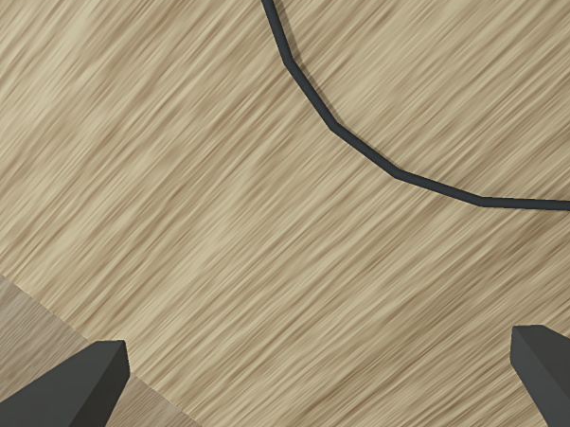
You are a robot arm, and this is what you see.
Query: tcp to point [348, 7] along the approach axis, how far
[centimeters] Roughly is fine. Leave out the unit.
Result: 10
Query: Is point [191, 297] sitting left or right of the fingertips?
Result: left
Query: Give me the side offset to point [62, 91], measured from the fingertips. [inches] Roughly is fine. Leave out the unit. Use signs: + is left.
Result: 4
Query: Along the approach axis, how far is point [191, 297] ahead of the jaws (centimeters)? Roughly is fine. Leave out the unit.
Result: 11
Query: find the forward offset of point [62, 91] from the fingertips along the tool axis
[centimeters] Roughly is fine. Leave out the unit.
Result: 10
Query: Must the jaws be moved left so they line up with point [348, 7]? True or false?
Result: False.
